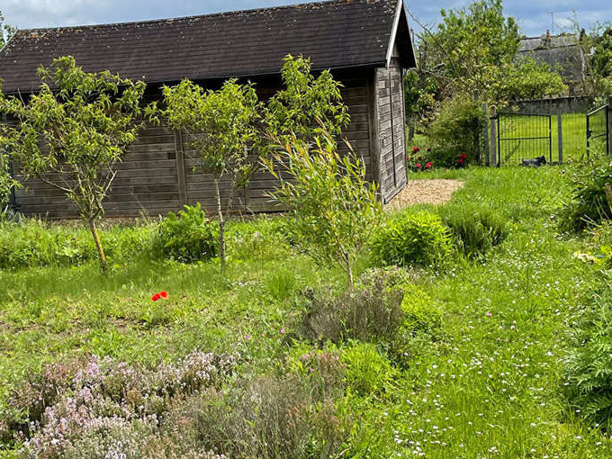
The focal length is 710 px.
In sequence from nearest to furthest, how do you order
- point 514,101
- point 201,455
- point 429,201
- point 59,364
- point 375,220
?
1. point 201,455
2. point 59,364
3. point 375,220
4. point 429,201
5. point 514,101

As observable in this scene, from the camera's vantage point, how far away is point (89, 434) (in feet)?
14.0

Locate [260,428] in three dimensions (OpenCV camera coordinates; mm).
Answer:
(-265, 1152, 4077)

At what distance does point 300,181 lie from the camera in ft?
21.4

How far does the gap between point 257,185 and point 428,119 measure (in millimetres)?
10440

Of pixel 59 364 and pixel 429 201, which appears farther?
pixel 429 201

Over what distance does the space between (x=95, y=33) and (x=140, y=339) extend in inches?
494

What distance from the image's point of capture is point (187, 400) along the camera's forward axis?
462cm

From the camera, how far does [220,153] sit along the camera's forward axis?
924 centimetres

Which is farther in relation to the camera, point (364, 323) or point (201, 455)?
point (364, 323)

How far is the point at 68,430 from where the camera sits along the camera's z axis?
14.4 feet

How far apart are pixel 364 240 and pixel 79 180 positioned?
14.9 feet

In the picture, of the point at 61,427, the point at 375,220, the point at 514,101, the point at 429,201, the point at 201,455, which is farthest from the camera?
the point at 514,101

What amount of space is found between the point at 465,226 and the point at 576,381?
4.43 m

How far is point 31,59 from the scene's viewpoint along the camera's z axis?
1635 centimetres

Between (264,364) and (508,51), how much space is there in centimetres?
3015

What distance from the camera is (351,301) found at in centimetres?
602

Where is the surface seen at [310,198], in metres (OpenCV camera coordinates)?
(0.04, -0.28, 6.47)

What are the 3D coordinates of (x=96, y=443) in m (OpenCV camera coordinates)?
(-1.24, 1.26, 4.11)

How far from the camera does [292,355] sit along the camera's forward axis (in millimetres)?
5436

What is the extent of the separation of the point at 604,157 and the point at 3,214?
38.9 feet

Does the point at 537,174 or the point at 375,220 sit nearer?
the point at 375,220

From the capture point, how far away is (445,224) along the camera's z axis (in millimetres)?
9249
